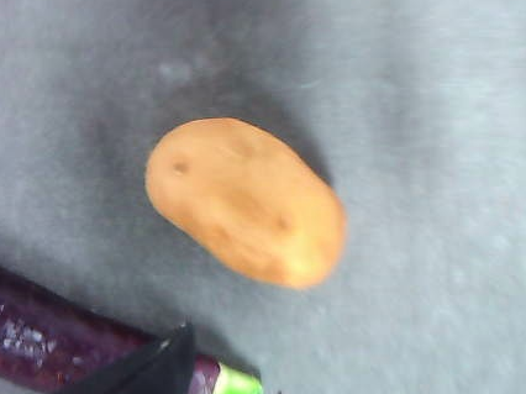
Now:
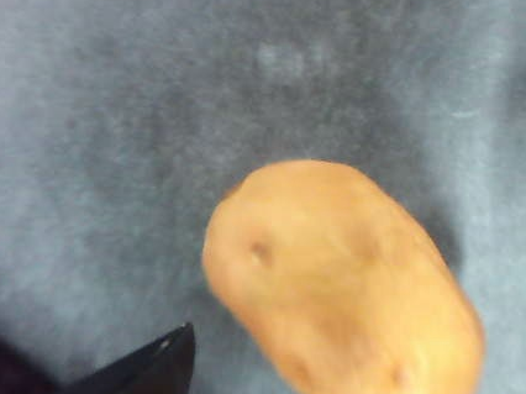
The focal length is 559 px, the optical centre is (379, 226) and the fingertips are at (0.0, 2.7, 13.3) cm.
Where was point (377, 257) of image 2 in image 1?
[252, 153]
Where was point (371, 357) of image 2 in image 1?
[261, 212]
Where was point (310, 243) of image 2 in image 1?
[208, 153]
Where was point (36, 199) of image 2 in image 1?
[29, 186]
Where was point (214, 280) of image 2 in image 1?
[156, 200]
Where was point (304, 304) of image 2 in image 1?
[213, 188]
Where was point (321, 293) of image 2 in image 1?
[222, 179]
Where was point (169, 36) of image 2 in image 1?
[98, 69]
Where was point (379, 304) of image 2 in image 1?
[260, 180]
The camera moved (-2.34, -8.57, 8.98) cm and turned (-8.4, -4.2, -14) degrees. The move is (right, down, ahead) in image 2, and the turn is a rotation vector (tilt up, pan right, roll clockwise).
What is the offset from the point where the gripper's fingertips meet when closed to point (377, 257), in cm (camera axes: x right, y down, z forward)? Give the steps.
In image 1: (252, 153)
Lens distortion: small
With the camera's turn undone = (252, 153) rotated by (8.4, 4.2, 14) degrees = (322, 45)
Parallax in y = 45 - 257 = -212 px
Pixels from centre = 45 - 226 = -181 px
Depth = (focal length · move down - pixels from centre · move ahead) / parallax = (559 · (-8.57) - (-181) · 8.98) / (-212) = (-4790.63 - (-1625.38)) / (-212) = -3165.25 / (-212) = 14.9 cm
Right of the camera = (x - centre x) · depth / focal length = (377 - 379) · 14.9 / 559 = -0.1 cm
Down from the camera = (y - centre y) · depth / focal length = (257 - 226) · 14.9 / 559 = 0.8 cm
Offset = (right, down, depth) - fingertips = (-0.1, 0.8, 14.9) - (0.0, 2.7, 13.3) = (-0.1, -1.9, 1.6) cm
If I closed now, would that point be between the fingertips? no
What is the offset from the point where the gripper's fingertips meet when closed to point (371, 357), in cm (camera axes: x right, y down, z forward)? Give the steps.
In image 1: (261, 212)
Lens distortion: small
With the camera's turn undone = (261, 212) rotated by (8.4, 4.2, 14) degrees = (318, 107)
Parallax in y = 107 - 357 = -250 px
Pixels from centre = 107 - 226 = -119 px
Depth = (focal length · move down - pixels from centre · move ahead) / parallax = (559 · (-8.57) - (-119) · 8.98) / (-250) = (-4790.63 - (-1068.62)) / (-250) = -3722.01 / (-250) = 14.9 cm
Right of the camera = (x - centre x) · depth / focal length = (371 - 379) · 14.9 / 559 = -0.2 cm
Down from the camera = (y - centre y) · depth / focal length = (357 - 226) · 14.9 / 559 = 3.5 cm
Offset = (right, down, depth) - fingertips = (-0.2, 3.5, 14.9) - (0.0, 2.7, 13.3) = (-0.2, 0.8, 1.6) cm
If I closed now, would that point be between the fingertips? maybe
